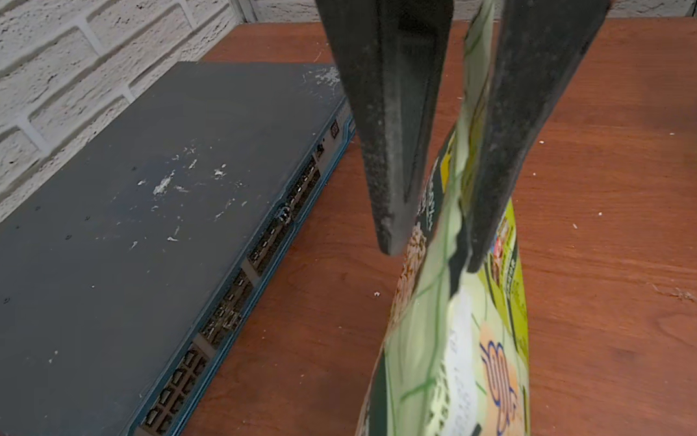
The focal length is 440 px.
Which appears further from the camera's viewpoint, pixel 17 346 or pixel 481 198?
pixel 17 346

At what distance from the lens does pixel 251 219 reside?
0.377 meters

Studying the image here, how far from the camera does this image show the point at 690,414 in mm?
230

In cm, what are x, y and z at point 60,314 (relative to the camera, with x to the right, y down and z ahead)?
(-21.9, 7.1, 36.5)

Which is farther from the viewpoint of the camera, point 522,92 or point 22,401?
point 22,401

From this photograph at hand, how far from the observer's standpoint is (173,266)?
0.366 m

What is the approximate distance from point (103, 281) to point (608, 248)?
15.84 inches

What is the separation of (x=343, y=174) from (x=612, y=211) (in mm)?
253

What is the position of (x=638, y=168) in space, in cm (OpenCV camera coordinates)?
(26.0, -4.1, 36.5)

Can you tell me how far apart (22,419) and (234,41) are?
23.90 inches

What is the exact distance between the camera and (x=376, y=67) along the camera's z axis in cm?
10.0

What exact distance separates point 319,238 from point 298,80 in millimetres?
201

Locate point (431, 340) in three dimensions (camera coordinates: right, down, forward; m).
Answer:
(0.017, 0.023, 0.085)

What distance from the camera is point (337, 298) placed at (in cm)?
35.6

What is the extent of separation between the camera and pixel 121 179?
0.474 meters

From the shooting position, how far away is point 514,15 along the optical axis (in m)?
0.085

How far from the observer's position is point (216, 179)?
429 millimetres

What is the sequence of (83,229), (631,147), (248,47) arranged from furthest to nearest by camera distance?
(248,47)
(83,229)
(631,147)

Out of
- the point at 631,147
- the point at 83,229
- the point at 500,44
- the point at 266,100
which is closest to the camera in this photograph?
the point at 500,44

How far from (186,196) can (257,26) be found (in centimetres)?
45.9

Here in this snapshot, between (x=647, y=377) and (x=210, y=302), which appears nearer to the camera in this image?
(x=647, y=377)

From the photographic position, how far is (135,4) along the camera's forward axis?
2.234 feet

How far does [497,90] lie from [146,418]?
0.963 ft
